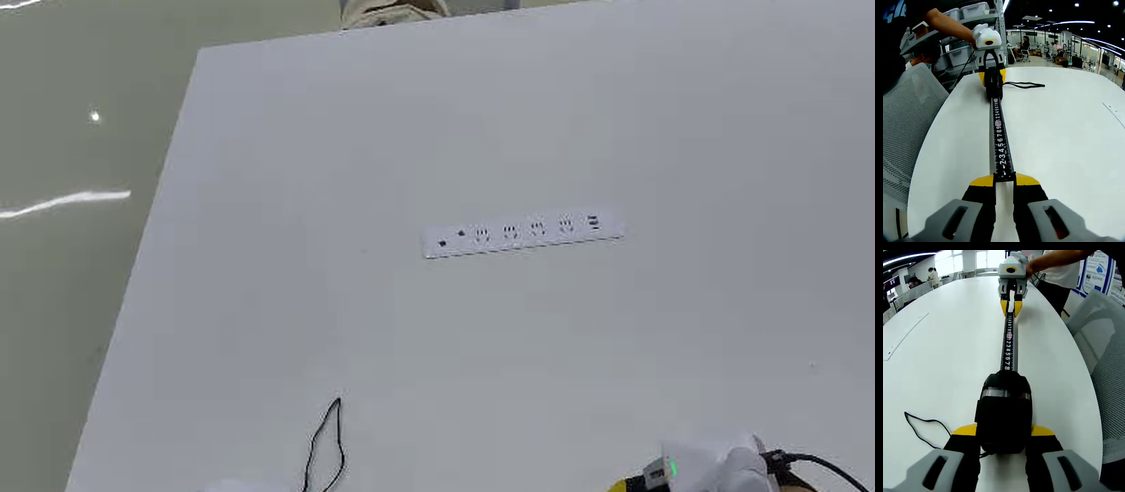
Checking: how far is point <978, 308> from my camera right now? (Unit: metres)
=> 0.372 m.
Can you tell how far point <1069, 351> is from the camera? (Unit: metres)
=> 0.246 m.
From this vantage point, how far off is the black tape measure case near <1003, 410>? (Unit: metres)
=> 0.082 m.
More than 0.85 m between the camera and point <1079, 292>? (yes/no)
=> Yes.
what is distance of point <1047, 397> to the camera
(Unit: metres)
=> 0.174 m.
Depth to point <939, 378>, please. (Unit: metres)
=> 0.189 m.
Depth of point <991, 465> from the viewer? (Unit: metres)
=> 0.110 m.
Let me know the depth of point <941, 334>. (Unit: metres)
=> 0.272 m.
